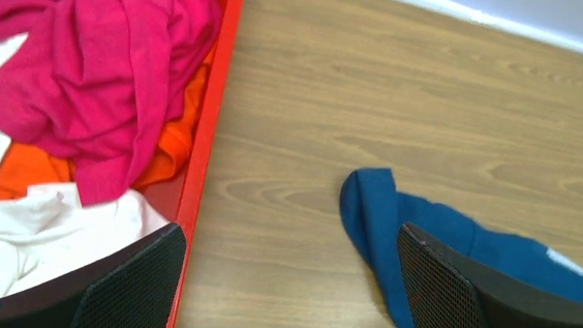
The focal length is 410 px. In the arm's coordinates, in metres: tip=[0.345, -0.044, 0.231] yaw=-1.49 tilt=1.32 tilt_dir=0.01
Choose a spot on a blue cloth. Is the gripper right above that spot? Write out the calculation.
Blue cloth: pixel (375, 210)
Spot straight below the gripper: (230, 311)
Offset right in the image ≈ 0.127 m
Offset up in the image ≈ 0.091 m
Image right, in the arm's axes = (cos(yaw), sin(yaw)) = (cos(-1.49), sin(-1.49)) = (0.081, -0.997)
Image up, in the arm's axes = (-sin(yaw), cos(yaw)) = (0.997, 0.081)
Move = offset right * image right + offset up * image up = 0.127 * (0.081, -0.997) + 0.091 * (0.997, 0.081) = (0.101, -0.119) m
Goal = tip + move = (0.345, -0.044) + (0.101, -0.119) = (0.446, -0.163) m
Length of the move = sqrt(0.101^2 + (-0.119)^2) = 0.156 m
Lined up (within 0.02 m)? 0.156 >= 0.02, so no
